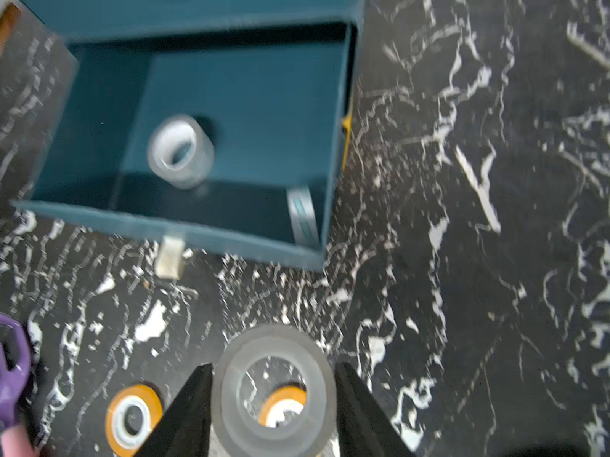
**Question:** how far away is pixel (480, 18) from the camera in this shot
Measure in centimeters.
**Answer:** 30.3 centimetres

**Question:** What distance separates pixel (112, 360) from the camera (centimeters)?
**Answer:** 23.8 centimetres

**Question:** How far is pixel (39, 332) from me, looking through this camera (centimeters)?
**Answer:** 25.2 centimetres

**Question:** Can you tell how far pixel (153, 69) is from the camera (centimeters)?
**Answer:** 22.2 centimetres

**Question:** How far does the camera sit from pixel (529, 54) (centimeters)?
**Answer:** 28.6 centimetres

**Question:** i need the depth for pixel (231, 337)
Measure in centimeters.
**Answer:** 23.5 centimetres

